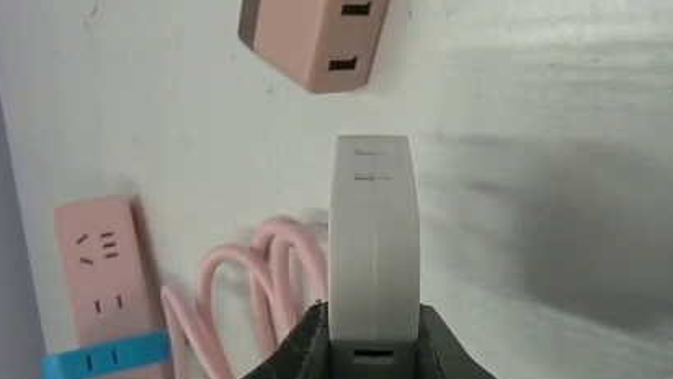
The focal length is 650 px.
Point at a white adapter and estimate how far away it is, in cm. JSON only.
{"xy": [374, 234], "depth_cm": 11.5}
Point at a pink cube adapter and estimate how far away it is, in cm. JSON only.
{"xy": [316, 10], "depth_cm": 19.2}
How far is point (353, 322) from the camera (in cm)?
11.6
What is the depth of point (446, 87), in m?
0.191
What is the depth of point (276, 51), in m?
0.209
